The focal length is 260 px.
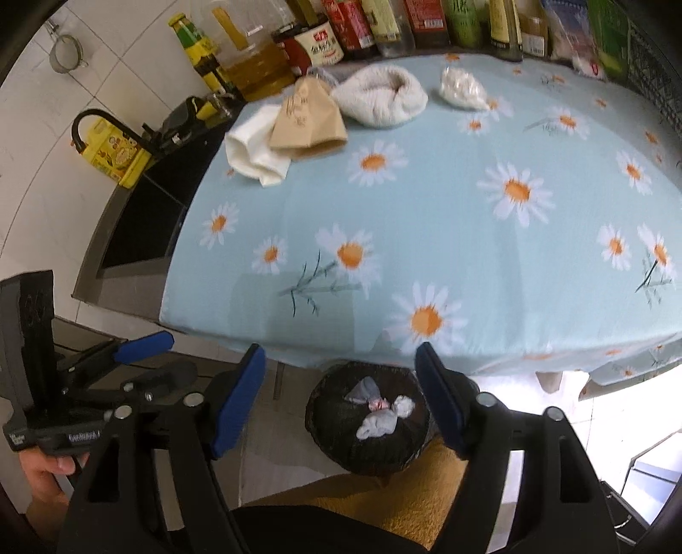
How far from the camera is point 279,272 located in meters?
0.219

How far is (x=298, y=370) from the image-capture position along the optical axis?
1.099 meters

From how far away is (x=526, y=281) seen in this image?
0.474 feet

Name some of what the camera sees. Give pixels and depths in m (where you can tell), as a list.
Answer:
- folded white cloth [255, 147]: 0.225 m
- rolled cream towel [379, 96]: 0.208 m
- black tap [108, 116]
- brown paper bag [308, 121]: 0.220 m
- little clear plastic bag [462, 89]

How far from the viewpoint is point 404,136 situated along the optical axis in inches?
8.92

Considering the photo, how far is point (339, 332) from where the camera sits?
18.2 centimetres

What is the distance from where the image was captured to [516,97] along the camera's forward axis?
19.6 cm

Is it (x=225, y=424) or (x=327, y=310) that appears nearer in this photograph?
(x=225, y=424)

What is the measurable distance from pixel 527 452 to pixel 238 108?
595mm

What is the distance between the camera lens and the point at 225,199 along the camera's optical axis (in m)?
0.293

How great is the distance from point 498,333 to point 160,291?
1.205 ft

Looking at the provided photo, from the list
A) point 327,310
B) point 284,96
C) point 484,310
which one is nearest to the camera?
point 484,310

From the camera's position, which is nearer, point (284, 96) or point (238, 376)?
point (238, 376)

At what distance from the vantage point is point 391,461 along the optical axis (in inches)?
16.66

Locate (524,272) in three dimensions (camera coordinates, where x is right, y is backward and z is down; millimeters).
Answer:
(129, -146, -7)

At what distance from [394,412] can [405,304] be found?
426mm

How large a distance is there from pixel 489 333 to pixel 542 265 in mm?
65

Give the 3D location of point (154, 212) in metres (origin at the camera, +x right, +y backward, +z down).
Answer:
(-0.524, -0.593, -0.201)
